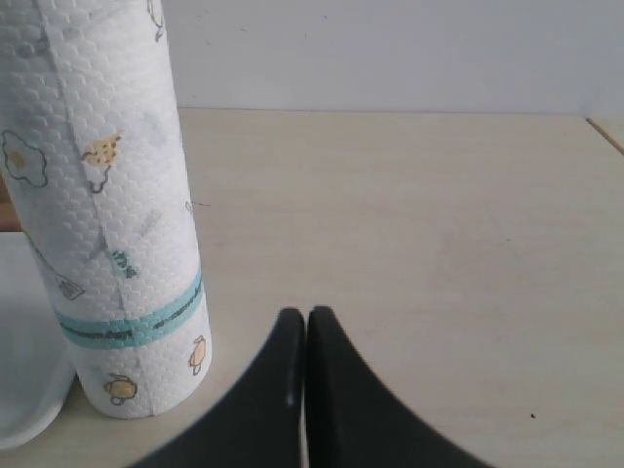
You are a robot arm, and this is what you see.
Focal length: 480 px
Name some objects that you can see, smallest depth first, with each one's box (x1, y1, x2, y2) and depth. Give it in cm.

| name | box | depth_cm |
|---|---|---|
| white paper towel roll | [0, 0, 212, 417] | 20.3 |
| white plate | [0, 233, 74, 450] | 30.9 |

